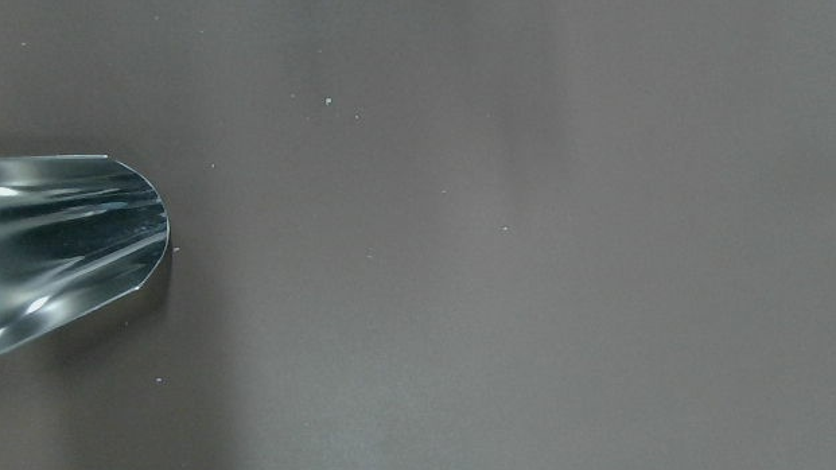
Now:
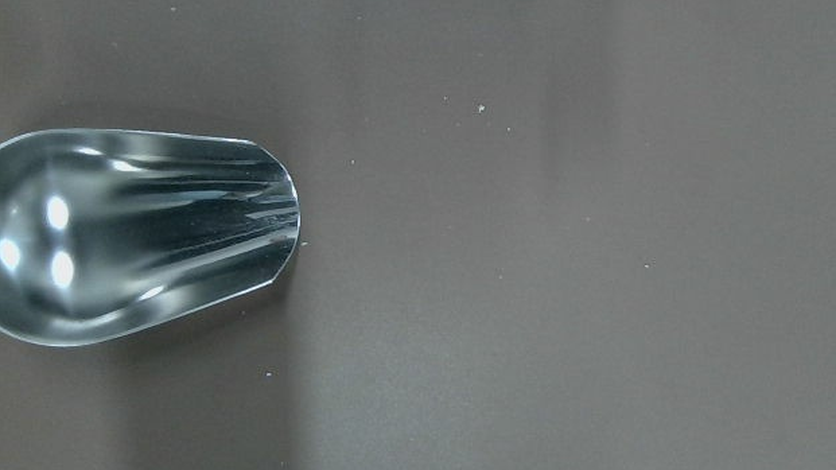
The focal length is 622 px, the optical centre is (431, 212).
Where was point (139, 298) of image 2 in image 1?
[18, 316]
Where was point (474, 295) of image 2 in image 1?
[346, 275]
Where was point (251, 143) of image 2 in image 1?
[108, 157]
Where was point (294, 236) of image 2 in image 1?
[163, 243]
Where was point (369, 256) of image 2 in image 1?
[241, 251]
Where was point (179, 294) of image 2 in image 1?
[62, 305]
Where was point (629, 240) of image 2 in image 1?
[483, 204]
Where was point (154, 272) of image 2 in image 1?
[30, 290]
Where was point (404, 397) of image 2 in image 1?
[292, 381]
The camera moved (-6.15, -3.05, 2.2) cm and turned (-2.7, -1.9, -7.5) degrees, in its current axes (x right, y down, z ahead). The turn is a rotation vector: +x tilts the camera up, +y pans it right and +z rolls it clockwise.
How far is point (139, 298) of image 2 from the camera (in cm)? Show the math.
Match in image 1: (18, 316)
Lens distortion: small
Without the rotation = (18, 316) rotated by (2.7, 1.9, 7.5) degrees = (41, 232)
Parallax in x = 41 - 139 = -98 px
Pixels from centre = 41 - 431 = -390 px
Depth = (focal length * move right - pixels from centre * move ahead) / parallax = (622 * (-6.15) - (-390) * 2.2) / (-98) = (-3825.3 - (-858)) / (-98) = -2967.3 / (-98) = 30.3 cm
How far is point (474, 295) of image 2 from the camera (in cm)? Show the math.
Match in image 1: (346, 275)
Lens distortion: small
Without the rotation = (346, 275) rotated by (2.7, 1.9, 7.5) degrees = (362, 235)
Parallax in x = 362 - 474 = -112 px
Pixels from centre = 362 - 431 = -69 px
Depth = (focal length * move right - pixels from centre * move ahead) / parallax = (622 * (-6.15) - (-69) * 2.2) / (-112) = (-3825.3 - (-151.8)) / (-112) = -3673.5 / (-112) = 32.8 cm
